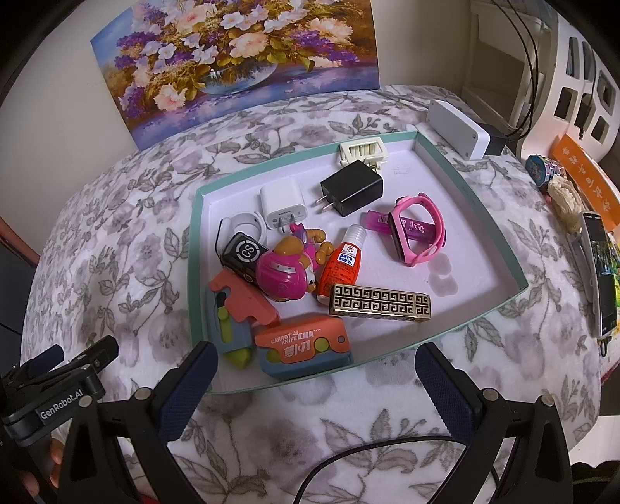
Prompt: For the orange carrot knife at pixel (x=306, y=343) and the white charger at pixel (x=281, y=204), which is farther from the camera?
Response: The white charger.

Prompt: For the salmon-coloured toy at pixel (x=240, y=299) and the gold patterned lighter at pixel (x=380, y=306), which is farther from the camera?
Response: The salmon-coloured toy.

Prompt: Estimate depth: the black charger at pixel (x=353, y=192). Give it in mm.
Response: 211 millimeters.

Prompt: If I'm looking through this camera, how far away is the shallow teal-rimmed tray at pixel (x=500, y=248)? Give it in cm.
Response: 17.5 centimeters.

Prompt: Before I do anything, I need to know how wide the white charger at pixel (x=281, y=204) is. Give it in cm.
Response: 4.0 centimeters.

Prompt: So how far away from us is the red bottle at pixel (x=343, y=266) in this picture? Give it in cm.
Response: 18.7 centimeters.

